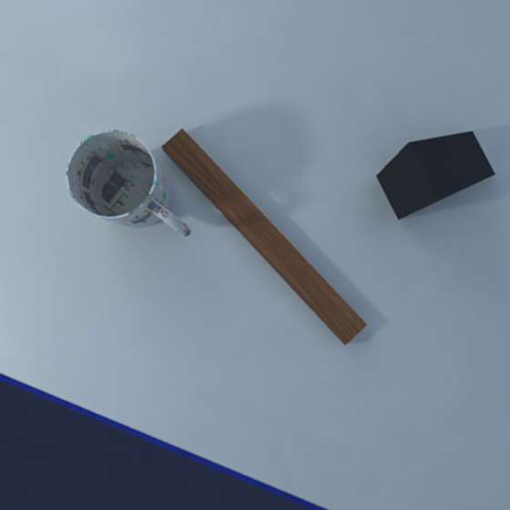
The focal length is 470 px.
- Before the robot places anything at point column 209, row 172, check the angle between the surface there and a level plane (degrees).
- 0°.
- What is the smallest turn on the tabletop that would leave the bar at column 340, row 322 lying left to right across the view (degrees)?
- 47°.
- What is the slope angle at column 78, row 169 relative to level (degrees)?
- 88°.
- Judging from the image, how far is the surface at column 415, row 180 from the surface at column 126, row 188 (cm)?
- 28 cm.
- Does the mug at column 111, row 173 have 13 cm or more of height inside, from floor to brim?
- No.
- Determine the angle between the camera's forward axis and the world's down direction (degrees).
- 5°.
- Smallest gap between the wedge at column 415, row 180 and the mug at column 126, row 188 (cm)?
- 19 cm.
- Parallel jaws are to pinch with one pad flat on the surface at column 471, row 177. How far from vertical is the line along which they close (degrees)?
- 44°.
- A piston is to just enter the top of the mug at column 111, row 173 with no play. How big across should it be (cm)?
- 7 cm.
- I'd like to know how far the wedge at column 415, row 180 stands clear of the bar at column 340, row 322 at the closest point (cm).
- 10 cm.
